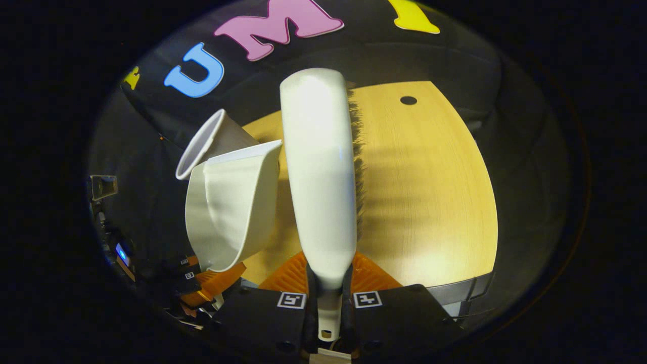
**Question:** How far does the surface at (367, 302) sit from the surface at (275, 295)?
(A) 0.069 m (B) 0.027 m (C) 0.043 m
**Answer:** C

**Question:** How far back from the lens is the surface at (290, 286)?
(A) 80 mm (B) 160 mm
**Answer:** A

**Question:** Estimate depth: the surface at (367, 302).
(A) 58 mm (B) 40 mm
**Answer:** A

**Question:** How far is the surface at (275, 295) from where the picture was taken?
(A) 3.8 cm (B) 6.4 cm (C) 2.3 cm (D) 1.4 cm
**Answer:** B

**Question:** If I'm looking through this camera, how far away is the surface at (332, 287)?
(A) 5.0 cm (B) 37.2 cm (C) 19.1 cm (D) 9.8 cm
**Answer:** D

